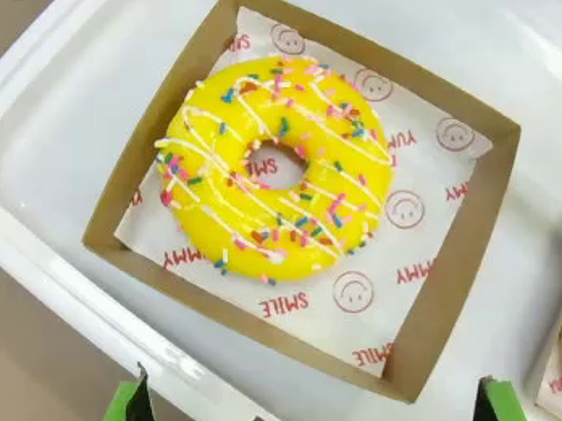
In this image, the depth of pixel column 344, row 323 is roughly 24.0 centimetres.
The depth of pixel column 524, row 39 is 28.1 centimetres.
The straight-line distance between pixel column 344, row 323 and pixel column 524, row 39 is 17.6 centimetres.
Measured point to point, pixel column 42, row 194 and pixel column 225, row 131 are 8.4 centimetres apart.
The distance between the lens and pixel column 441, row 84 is 24.3 centimetres.
